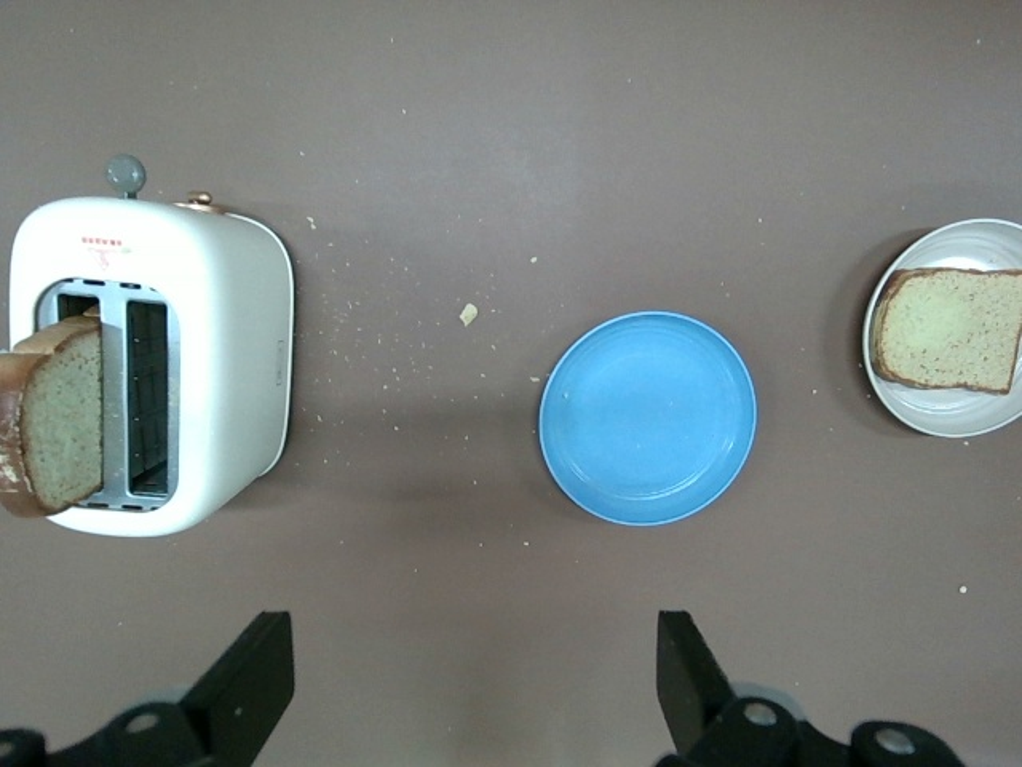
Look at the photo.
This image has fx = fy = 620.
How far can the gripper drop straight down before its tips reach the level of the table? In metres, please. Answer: Approx. 0.409 m.
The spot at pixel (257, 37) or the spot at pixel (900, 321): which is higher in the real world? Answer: The spot at pixel (900, 321).
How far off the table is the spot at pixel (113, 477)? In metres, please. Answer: Approx. 0.158 m.
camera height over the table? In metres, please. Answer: Approx. 0.560 m.
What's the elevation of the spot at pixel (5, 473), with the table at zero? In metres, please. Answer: Approx. 0.237 m.
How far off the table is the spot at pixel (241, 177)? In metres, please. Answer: Approx. 0.000 m.
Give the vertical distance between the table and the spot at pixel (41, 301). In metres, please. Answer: Approx. 0.160 m.
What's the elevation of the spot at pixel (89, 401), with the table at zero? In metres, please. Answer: Approx. 0.172 m.
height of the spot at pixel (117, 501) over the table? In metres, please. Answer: Approx. 0.158 m.
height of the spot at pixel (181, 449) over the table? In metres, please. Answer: Approx. 0.163 m.
